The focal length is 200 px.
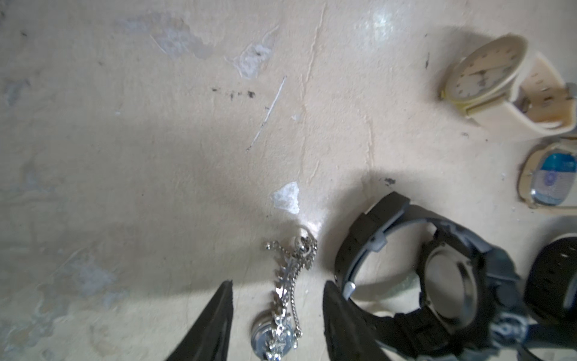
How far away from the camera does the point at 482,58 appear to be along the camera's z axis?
0.100 meters

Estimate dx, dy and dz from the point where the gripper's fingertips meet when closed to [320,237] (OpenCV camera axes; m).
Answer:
(0.024, -0.016, 0.024)

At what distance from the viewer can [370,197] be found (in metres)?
0.120

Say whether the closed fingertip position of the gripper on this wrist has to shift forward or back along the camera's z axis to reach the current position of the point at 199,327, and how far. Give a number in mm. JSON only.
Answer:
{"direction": "back", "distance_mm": 28}

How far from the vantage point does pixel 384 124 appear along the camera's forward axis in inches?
4.51

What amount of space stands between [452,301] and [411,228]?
0.038m

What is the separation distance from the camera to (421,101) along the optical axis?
115 mm

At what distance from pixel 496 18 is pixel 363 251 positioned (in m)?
0.145

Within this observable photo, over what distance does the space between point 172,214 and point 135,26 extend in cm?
8.4

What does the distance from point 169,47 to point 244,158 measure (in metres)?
0.059

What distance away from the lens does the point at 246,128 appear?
0.342ft

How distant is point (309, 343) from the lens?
13.0cm

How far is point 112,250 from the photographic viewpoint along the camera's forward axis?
104 millimetres

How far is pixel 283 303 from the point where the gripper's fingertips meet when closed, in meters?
0.035

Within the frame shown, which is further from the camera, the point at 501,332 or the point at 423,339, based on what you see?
the point at 423,339

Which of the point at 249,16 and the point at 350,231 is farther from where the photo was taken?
the point at 350,231

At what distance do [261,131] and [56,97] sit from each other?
0.306 ft

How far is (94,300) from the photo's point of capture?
10.7 centimetres

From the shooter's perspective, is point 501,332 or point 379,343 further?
point 379,343

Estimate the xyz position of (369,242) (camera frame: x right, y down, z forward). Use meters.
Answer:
(0.044, 0.031, 0.098)

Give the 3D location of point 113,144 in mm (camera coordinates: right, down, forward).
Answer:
(-79, -14, 97)

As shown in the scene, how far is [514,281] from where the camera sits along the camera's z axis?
0.085 m

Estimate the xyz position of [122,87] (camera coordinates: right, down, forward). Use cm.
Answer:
(-7.2, -3.8, 9.4)

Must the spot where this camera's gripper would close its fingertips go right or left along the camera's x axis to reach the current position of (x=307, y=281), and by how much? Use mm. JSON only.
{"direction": "right", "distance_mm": 18}

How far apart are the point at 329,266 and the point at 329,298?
0.132 feet
